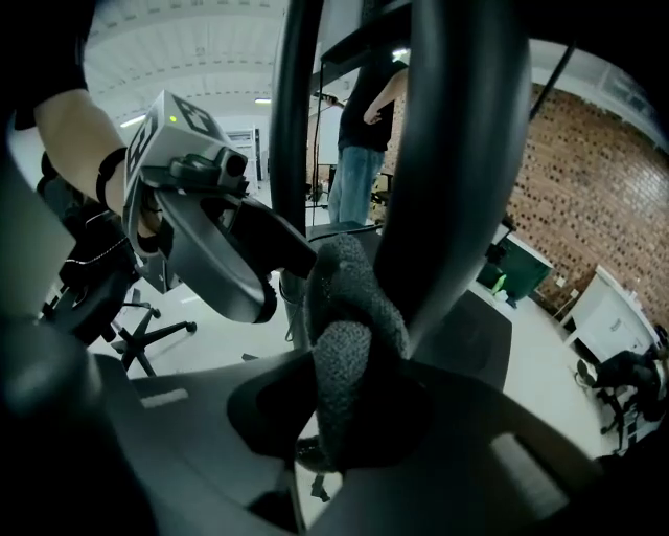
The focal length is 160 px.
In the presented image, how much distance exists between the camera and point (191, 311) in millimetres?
800

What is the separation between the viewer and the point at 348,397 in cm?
7.5

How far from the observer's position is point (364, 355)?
85mm

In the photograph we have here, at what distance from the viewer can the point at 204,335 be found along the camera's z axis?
0.685m

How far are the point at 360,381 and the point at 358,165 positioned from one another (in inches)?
41.17

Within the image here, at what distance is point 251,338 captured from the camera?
727 mm

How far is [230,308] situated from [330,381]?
66mm

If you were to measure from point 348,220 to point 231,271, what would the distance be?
3.399 feet

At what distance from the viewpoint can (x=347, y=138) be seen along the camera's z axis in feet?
2.594

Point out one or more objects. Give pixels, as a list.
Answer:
- strut [450,158]
- grey cloth [350,305]

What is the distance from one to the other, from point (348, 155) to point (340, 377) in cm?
106.9

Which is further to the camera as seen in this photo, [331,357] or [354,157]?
[354,157]

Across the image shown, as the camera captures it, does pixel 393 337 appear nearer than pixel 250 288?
No

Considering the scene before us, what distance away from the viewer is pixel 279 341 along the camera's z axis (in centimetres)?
73.5

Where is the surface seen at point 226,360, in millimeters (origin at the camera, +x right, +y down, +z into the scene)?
(-515, 439, 600)

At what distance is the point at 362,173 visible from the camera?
882 mm

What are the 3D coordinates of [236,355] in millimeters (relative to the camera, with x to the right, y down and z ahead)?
(-473, 421, 634)

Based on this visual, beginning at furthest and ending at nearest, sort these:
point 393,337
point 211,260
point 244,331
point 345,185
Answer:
point 345,185, point 244,331, point 393,337, point 211,260
